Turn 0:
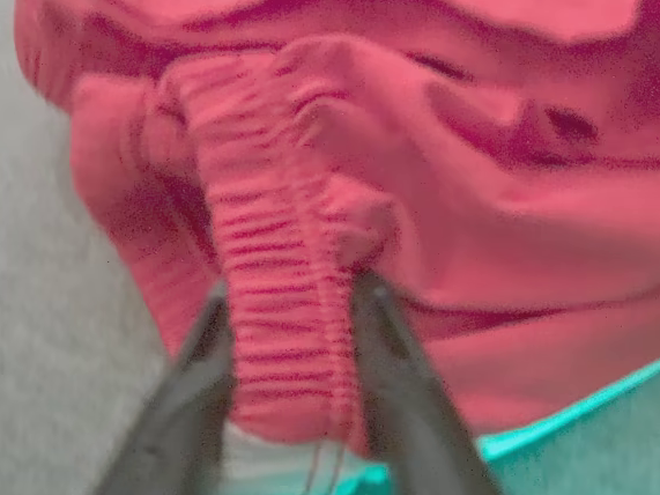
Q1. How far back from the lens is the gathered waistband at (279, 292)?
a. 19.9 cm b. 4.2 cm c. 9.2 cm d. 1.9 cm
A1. c

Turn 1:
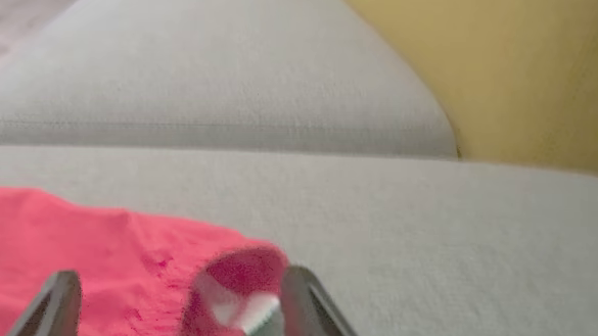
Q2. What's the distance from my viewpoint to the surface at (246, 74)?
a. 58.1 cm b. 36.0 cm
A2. a

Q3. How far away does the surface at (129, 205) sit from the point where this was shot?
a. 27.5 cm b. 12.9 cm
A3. a

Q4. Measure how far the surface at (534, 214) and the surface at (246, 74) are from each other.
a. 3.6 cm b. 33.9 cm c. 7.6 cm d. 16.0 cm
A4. b

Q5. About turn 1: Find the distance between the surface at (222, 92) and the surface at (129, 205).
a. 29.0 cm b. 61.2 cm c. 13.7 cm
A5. a

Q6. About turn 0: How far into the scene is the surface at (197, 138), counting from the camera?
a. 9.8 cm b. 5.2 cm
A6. a

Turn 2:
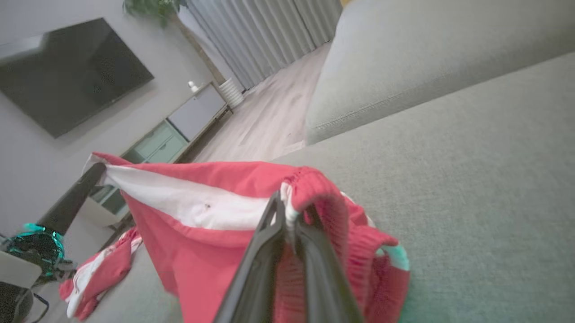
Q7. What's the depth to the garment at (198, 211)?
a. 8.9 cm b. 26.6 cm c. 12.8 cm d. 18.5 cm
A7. d

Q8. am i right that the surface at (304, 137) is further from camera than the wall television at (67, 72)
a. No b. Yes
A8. a

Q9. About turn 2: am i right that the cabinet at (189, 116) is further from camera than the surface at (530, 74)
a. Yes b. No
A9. a

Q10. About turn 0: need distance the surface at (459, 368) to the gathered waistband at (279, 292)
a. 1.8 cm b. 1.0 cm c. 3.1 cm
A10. c

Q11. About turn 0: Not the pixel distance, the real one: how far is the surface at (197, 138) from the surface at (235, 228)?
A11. 1.8 cm.

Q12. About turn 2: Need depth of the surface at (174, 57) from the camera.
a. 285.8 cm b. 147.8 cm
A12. a

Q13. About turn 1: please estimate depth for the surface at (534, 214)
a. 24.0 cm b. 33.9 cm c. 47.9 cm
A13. b

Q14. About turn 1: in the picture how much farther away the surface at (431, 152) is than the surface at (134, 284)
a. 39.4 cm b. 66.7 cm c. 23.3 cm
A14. a

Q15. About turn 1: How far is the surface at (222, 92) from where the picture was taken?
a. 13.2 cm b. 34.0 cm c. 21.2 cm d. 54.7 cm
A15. d

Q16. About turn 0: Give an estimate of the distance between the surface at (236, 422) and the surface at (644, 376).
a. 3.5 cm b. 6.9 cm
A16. b

